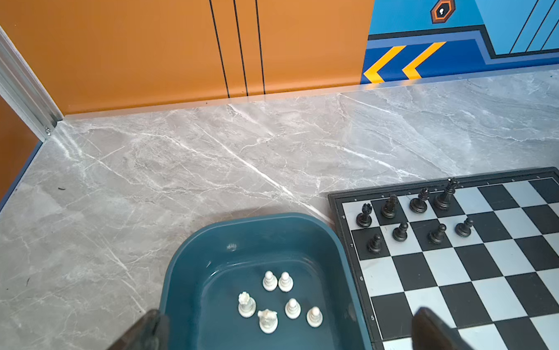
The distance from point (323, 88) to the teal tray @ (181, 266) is 431 mm.
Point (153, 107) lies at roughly 523 mm from the camera.
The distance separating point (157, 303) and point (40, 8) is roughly 447 mm.
